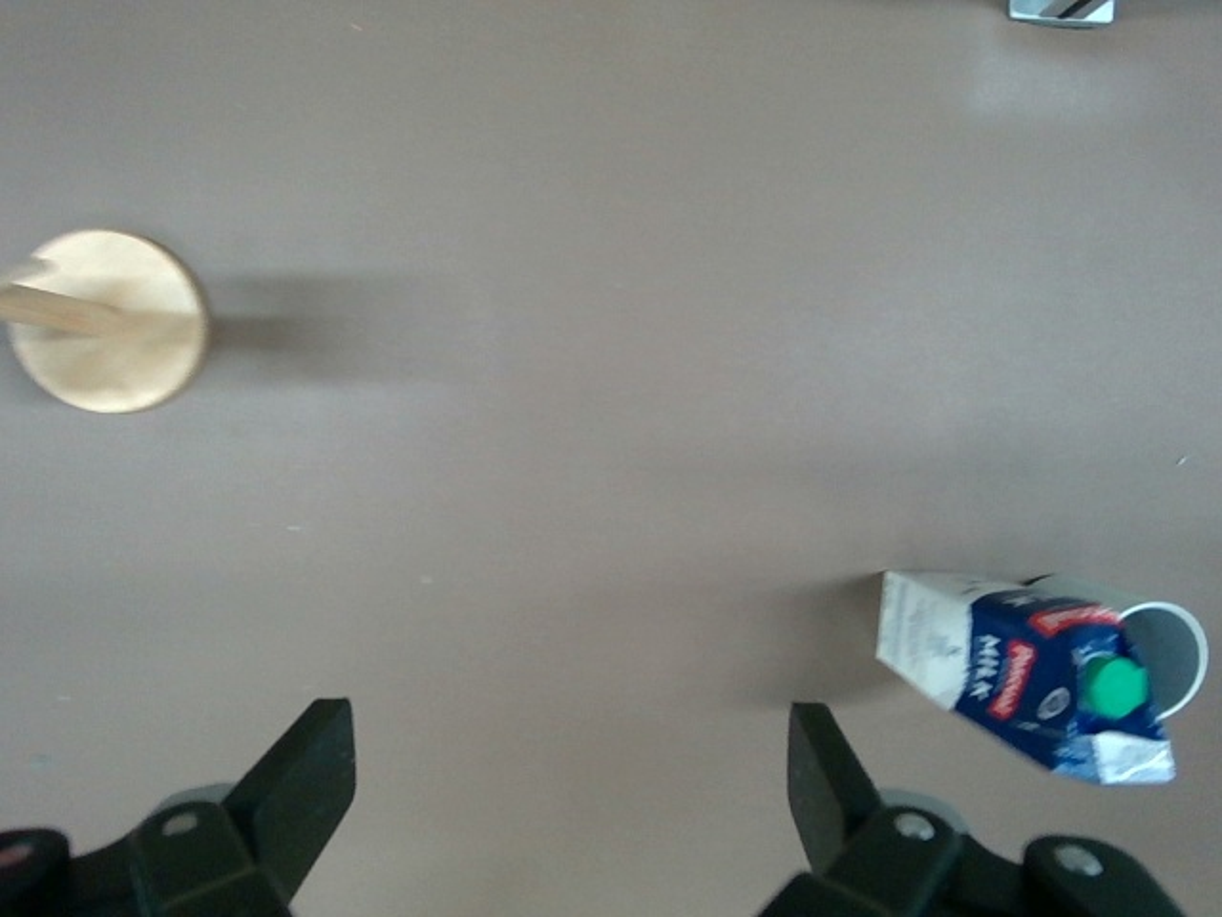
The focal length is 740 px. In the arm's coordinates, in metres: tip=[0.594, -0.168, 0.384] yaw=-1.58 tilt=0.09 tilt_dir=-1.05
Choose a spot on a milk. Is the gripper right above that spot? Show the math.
Milk: pixel (1032, 673)
Where the gripper would land: (561, 529)
Gap right in the picture ≈ 0.268 m
Gap up in the picture ≈ -0.073 m
Picture right, in the arm's axes = (cos(yaw), sin(yaw)) = (cos(-1.58), sin(-1.58)) = (-0.009, -1.000)
Picture up, in the arm's axes = (-sin(yaw), cos(yaw)) = (1.000, -0.009)
Move = gap right * picture right + gap up * picture up = 0.268 * (-0.009, -1.000) + (-0.073) * (1.000, -0.009) = (-0.075, -0.267) m
Target = tip + move = (0.594, -0.168) + (-0.075, -0.267) = (0.519, -0.435) m
Length of the move = sqrt((-0.075)^2 + (-0.267)^2) = 0.277 m
Lined up (within 0.02 m)? 0.277 >= 0.02, so no
